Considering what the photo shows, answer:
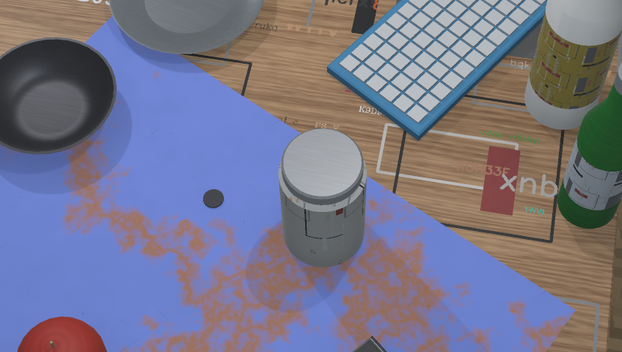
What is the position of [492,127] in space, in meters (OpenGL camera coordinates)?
(0.191, 0.051, -1.277)

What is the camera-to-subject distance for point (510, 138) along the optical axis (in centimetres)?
127.0

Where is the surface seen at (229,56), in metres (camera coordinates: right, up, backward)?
(-0.089, 0.132, -1.329)

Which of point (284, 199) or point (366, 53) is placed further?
point (366, 53)

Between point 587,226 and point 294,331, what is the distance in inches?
12.29

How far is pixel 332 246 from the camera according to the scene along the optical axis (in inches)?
45.46

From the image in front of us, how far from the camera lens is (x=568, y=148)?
1.26 meters

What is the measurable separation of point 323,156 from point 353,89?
0.22m

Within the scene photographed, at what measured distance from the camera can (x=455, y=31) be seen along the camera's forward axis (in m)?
1.32

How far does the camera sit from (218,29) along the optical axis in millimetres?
1335

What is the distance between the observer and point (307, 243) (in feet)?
3.79

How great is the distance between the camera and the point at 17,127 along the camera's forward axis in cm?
128.1

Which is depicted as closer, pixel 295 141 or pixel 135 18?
pixel 295 141

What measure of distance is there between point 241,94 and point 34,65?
22.8 cm

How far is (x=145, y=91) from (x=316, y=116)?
188 mm

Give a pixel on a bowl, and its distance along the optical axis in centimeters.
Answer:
(53, 94), 130.2 centimeters

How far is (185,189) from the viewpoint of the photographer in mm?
1246

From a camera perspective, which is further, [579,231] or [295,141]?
[579,231]
